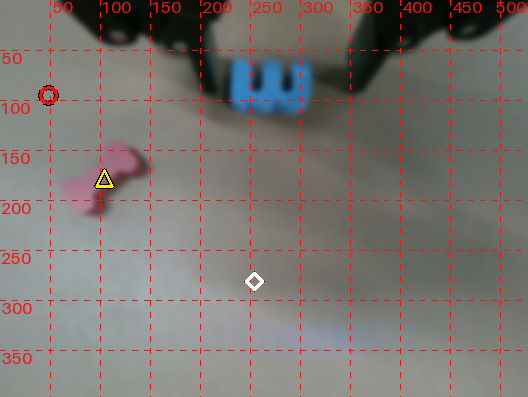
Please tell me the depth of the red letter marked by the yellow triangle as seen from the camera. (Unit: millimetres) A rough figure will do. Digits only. 131
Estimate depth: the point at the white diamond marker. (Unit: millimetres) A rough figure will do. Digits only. 129
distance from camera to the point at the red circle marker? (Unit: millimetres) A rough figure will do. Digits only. 148
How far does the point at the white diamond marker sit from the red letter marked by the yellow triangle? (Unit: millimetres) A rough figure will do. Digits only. 75
